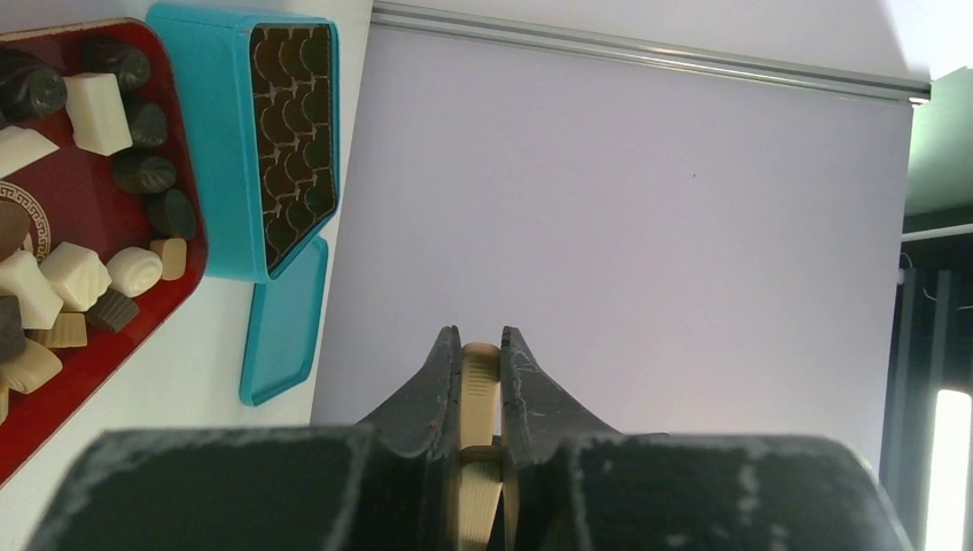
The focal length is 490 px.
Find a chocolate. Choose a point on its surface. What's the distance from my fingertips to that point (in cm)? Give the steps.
Where the fingertips would meet: at (483, 336), depth ≈ 14.9 cm
Chocolate: at (143, 172), depth ≈ 27.2 cm
Forward = object depth − fingertip depth = 27.2 − 14.9 = 12.3 cm
Right of the fingertips ≈ -19.1 cm
Down from the fingertips ≈ -7.6 cm
Distance = √(forward² + right² + down²) = √(12.3² + (-19.1)² + (-7.6)²) = 24.0 cm
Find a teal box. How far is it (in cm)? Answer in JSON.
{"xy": [248, 85], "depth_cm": 29.4}
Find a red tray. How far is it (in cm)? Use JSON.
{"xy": [90, 215], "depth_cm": 25.6}
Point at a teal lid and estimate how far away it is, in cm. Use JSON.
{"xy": [285, 309], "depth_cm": 55.0}
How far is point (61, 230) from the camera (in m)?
0.240
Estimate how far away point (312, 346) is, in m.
0.650
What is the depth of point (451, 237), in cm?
79.4
